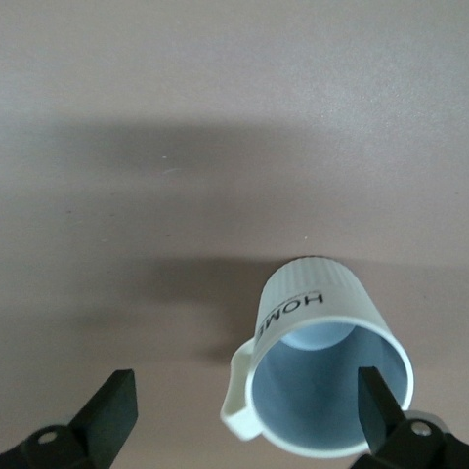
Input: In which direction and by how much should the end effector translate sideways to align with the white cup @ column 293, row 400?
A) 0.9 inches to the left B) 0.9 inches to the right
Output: B)
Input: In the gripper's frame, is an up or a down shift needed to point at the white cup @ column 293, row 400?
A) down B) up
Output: A)
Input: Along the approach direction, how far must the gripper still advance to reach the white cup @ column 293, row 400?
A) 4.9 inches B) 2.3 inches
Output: B)
